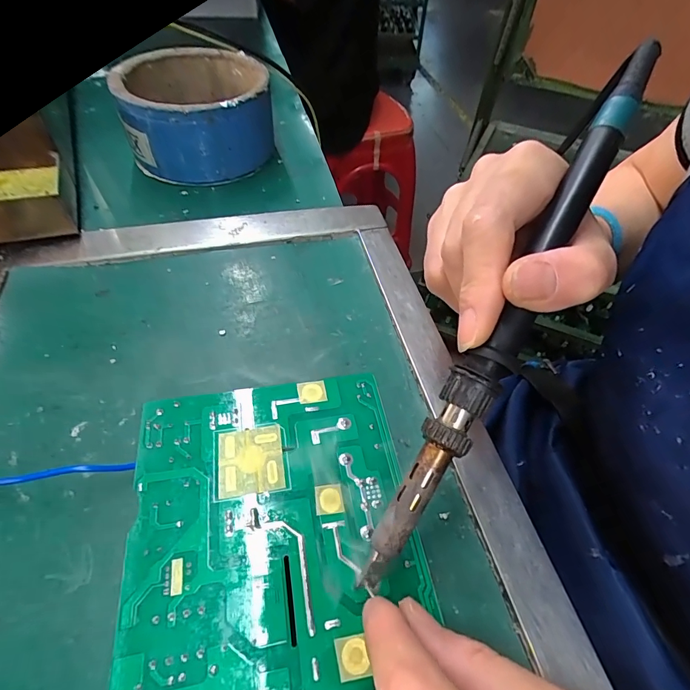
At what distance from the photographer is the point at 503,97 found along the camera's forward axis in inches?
42.02

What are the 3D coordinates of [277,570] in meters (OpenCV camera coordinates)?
(-0.026, 0.086, 0.153)

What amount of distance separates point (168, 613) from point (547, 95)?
1.282 meters

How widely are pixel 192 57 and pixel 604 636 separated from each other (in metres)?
0.525

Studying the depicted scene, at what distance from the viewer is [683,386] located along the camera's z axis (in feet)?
0.536

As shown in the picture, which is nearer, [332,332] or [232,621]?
[232,621]

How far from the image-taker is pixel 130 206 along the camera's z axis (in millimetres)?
320

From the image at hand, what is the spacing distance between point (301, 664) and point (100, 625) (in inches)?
3.34

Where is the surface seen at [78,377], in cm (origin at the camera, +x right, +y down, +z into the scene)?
(-15.0, 1.8, 22.6)

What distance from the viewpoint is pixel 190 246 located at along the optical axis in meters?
0.288

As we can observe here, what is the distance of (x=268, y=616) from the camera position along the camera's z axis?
144mm

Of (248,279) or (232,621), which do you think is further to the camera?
(248,279)

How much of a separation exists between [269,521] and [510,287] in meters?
0.129

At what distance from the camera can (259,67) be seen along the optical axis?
34.2 centimetres

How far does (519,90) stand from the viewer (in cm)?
104.3

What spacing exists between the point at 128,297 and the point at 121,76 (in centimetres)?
20.0

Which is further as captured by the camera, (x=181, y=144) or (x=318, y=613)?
(x=181, y=144)

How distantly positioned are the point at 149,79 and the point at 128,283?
0.678ft

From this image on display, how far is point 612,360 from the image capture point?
191 mm

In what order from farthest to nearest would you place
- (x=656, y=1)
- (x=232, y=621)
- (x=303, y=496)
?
1. (x=656, y=1)
2. (x=303, y=496)
3. (x=232, y=621)

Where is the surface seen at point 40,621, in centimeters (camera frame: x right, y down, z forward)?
(-12.0, 10.9, 15.9)

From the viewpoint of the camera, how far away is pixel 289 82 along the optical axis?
0.460 meters

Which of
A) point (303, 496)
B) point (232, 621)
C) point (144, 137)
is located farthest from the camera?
point (144, 137)
